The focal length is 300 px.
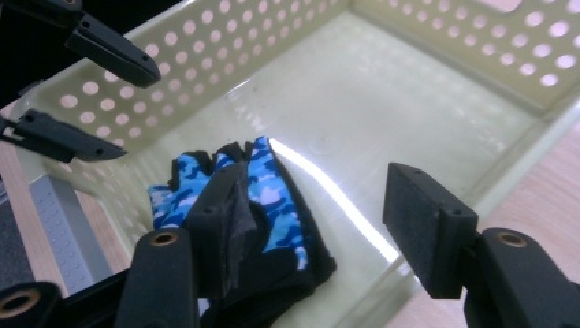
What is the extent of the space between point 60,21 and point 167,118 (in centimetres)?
10.7

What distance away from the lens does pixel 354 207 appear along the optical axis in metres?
0.198

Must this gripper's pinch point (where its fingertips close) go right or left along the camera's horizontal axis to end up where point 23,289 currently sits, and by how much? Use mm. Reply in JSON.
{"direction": "left", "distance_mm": 58}

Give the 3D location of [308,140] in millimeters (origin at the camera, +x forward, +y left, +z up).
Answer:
(227, -15, 18)

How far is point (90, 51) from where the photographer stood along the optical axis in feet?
0.460

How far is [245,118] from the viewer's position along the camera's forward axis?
24.5cm

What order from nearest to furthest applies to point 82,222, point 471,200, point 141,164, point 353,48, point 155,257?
point 155,257
point 82,222
point 471,200
point 141,164
point 353,48

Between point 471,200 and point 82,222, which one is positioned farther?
point 471,200

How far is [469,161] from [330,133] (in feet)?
0.322

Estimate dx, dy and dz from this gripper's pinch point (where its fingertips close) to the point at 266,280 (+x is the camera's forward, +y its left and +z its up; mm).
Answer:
(41, 21, -54)

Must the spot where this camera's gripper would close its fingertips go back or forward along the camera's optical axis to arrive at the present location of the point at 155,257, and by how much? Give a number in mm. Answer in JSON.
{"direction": "back", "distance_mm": 52}

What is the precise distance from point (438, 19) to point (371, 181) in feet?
0.480

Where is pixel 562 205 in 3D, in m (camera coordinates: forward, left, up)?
(0.184, -0.170, -0.026)

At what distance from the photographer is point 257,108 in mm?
249

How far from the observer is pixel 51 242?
124 mm

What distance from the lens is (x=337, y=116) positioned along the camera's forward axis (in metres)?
0.235

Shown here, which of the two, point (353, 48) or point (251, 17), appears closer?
point (251, 17)

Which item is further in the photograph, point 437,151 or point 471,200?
point 437,151

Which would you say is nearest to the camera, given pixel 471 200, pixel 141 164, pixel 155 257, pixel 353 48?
pixel 155 257

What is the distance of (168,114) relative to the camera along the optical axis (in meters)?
0.237

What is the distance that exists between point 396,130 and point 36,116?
8.25 inches

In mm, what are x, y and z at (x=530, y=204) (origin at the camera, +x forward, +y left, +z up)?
(187, -152, -26)

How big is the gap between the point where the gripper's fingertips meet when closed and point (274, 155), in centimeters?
9.4

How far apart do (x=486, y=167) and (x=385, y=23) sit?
15.9 centimetres

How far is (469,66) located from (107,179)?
0.940 ft

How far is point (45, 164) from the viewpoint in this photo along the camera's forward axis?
14.6 cm

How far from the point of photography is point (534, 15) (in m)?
0.189
